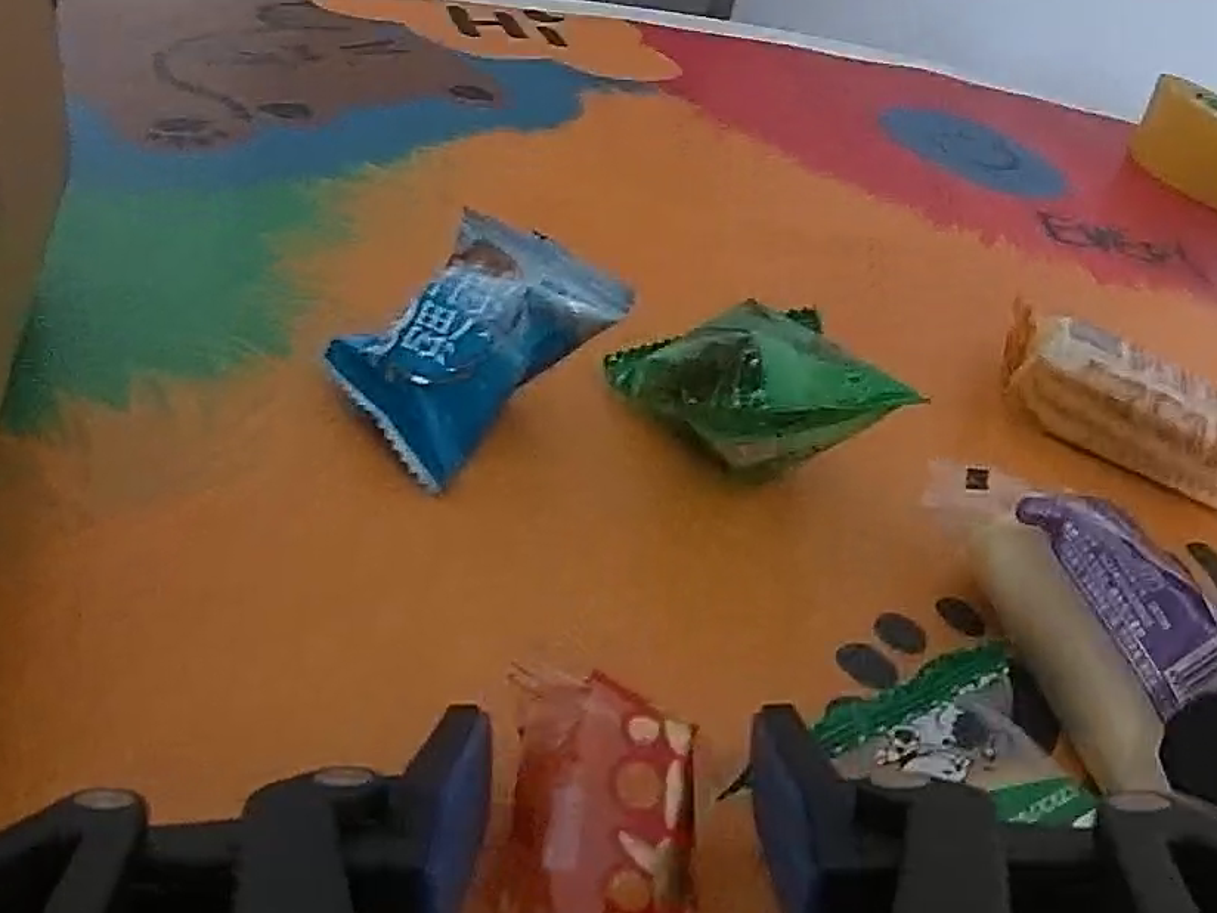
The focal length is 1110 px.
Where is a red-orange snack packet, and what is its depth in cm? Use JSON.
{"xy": [600, 853], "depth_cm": 12.8}
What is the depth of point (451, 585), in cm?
20.2
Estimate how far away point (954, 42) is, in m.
1.328
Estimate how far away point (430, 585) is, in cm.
20.1
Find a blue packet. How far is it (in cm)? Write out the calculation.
Pixel: (464, 347)
Endpoints: (375, 427), (562, 248)
Size in pixels = √((562 - 375)² + (427 - 248)²) = 259 px
True size ≈ 5.5 cm
Distance from the camera = focal length · true size / size in pixels = 1110 · 5.5 / 259 = 23.6 cm
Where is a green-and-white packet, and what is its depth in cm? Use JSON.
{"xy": [938, 739], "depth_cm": 17.2}
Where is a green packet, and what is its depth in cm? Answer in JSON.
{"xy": [752, 392], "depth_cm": 22.2}
